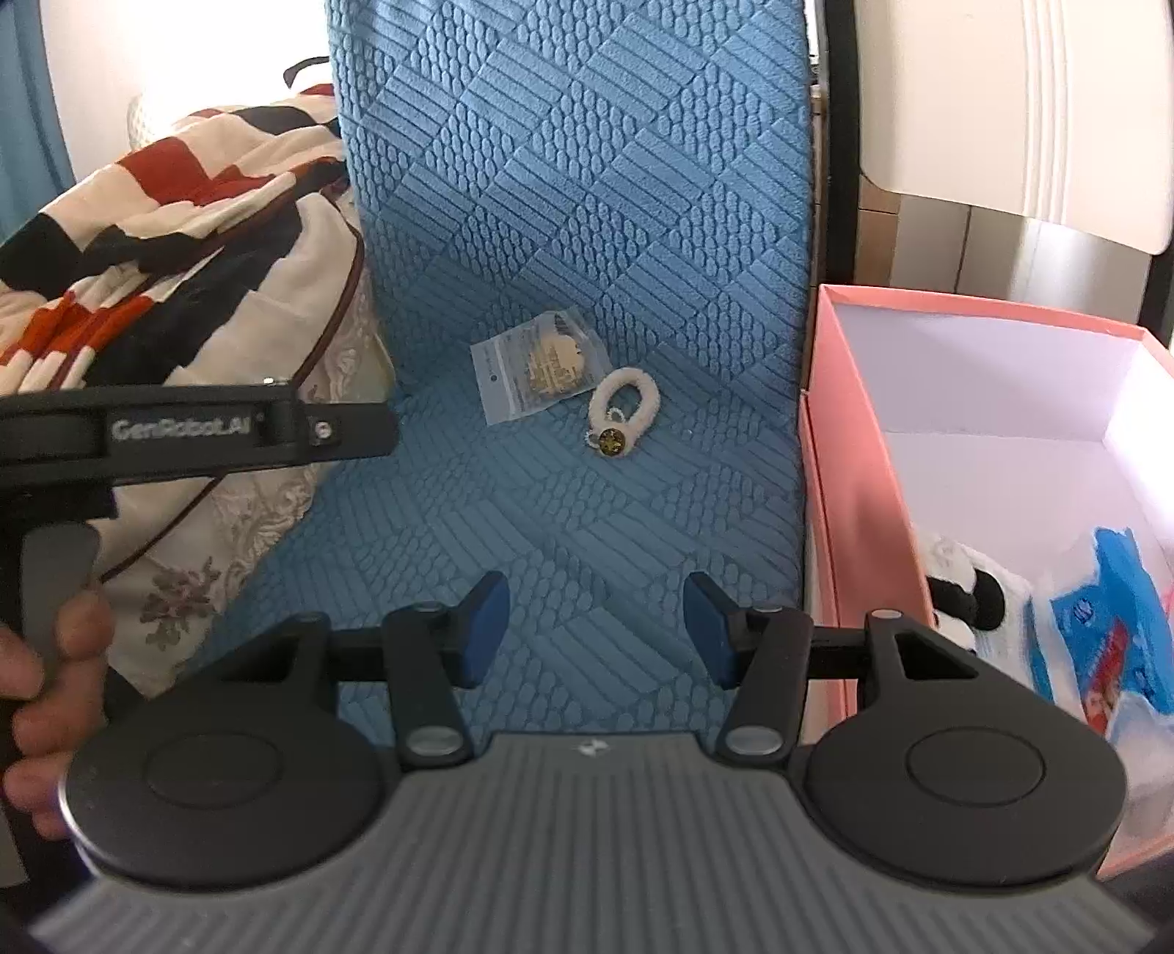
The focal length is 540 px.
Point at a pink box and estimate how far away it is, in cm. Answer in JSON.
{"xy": [1012, 428], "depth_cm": 33.6}
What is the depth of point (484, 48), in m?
0.291
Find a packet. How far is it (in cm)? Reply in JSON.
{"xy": [548, 359], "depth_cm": 42.8}
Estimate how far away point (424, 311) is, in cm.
43.6
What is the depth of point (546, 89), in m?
0.303
